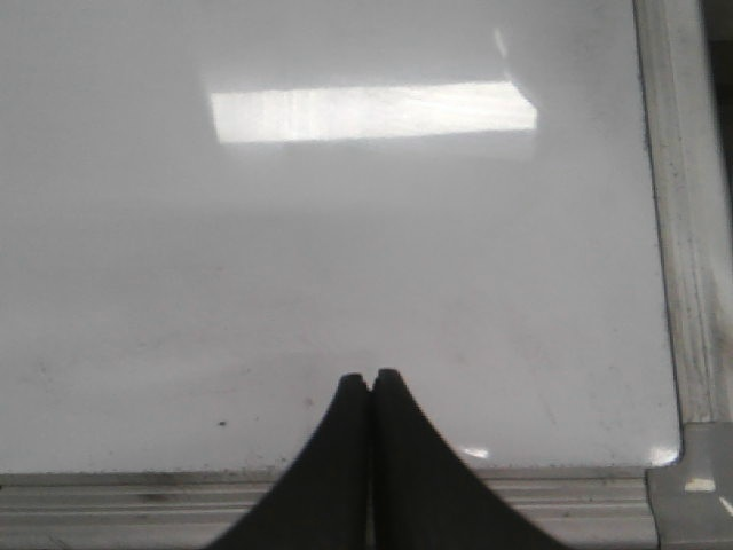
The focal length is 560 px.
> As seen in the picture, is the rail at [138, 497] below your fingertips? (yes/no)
Yes.
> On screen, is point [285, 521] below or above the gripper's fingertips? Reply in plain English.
In the image, point [285, 521] is below the gripper's fingertips.
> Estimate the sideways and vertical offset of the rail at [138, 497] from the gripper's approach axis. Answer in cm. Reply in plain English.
To center the rail at [138, 497] on the tool axis, the gripper moves 6.7 centimetres to the left and 4.9 centimetres down.
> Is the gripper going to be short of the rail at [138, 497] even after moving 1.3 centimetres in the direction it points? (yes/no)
Yes.
